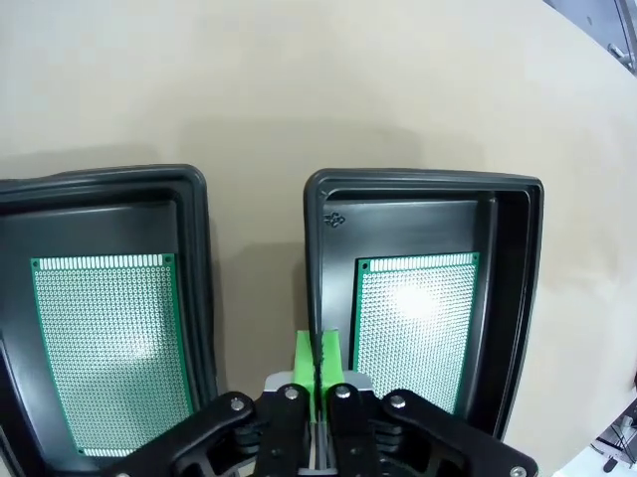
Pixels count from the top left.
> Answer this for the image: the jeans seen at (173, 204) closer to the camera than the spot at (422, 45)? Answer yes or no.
The camera can't see the jeans from here.
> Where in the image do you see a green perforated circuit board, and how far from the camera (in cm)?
(414, 334), 17.4 centimeters
